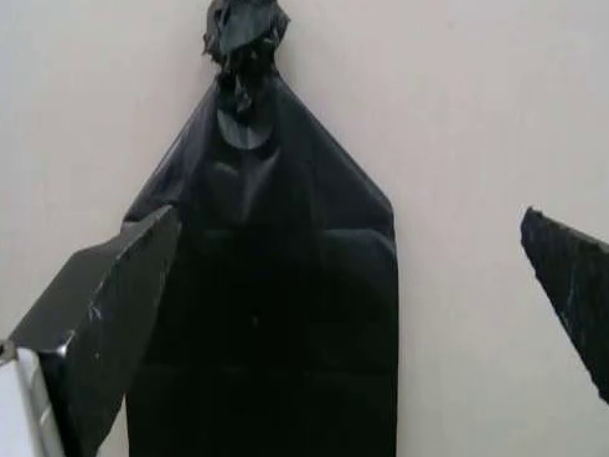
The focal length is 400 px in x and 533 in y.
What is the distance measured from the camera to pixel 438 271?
1.368 ft

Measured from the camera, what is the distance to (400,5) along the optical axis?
0.381m

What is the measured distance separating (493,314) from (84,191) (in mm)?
458

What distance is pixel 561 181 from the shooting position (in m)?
0.386

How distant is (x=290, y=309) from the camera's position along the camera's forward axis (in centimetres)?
42.7

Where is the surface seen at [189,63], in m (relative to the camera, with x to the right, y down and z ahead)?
(-0.121, -0.129, 0.419)

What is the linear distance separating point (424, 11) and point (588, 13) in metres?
0.146

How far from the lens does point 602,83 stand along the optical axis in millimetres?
367

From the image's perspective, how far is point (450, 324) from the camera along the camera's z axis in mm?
424

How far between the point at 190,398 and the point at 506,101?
1.326 feet

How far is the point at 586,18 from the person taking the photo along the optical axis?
0.360 meters

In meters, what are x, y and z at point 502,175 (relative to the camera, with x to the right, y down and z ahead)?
(0.194, -0.039, 0.393)

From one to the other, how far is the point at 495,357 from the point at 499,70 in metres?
0.218

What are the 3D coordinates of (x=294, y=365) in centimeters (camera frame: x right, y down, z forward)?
(-1.1, 11.0, 43.4)

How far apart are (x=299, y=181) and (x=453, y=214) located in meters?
0.157

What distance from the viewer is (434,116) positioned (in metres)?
0.393

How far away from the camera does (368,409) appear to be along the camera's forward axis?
16.82 inches

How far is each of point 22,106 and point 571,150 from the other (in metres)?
0.582
